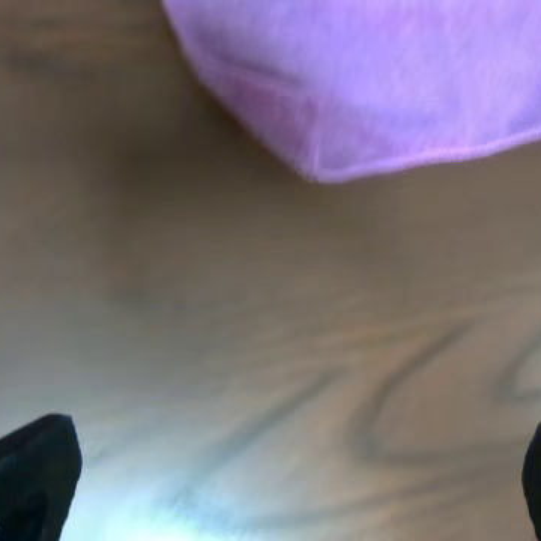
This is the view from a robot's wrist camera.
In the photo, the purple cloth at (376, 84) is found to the right of the gripper.
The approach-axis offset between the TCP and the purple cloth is 220 mm.
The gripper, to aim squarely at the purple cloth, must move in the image up.
